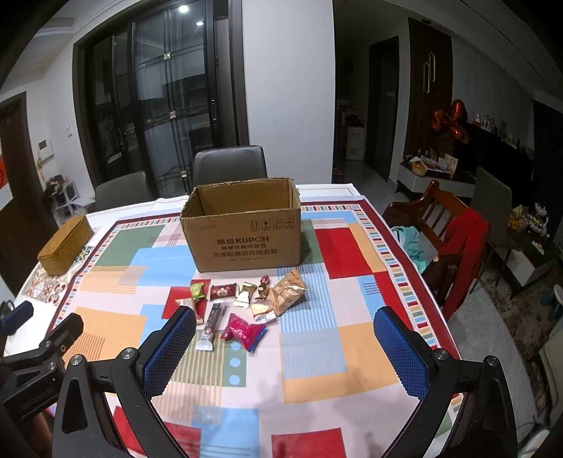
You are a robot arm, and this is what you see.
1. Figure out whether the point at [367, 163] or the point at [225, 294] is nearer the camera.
point at [225, 294]
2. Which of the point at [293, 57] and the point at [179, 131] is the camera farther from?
point at [179, 131]
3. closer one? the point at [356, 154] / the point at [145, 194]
point at [145, 194]
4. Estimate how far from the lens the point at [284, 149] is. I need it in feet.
4.6
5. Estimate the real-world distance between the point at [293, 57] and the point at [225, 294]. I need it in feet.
4.6
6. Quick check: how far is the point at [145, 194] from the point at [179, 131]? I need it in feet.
2.6
